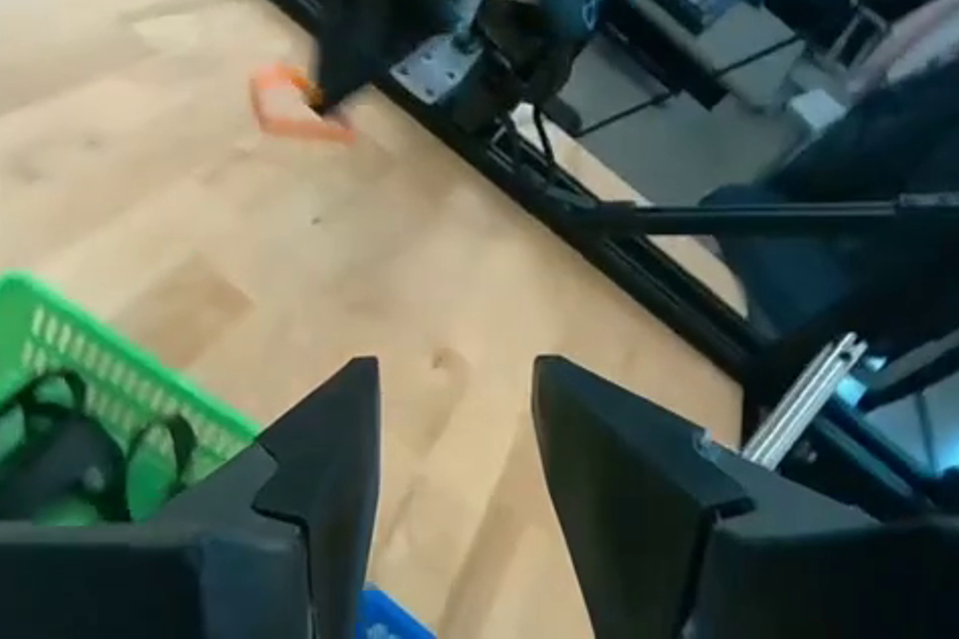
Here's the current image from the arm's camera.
Direction to move the gripper sideways, away from the green basket at column 17, row 332: right.
In the image, the sideways direction away from the blue basket at column 381, row 607 for the gripper is right.
Sliding the green basket at column 17, row 332 over to the blue basket at column 381, row 607 would move it in the image in this vertical direction: down.
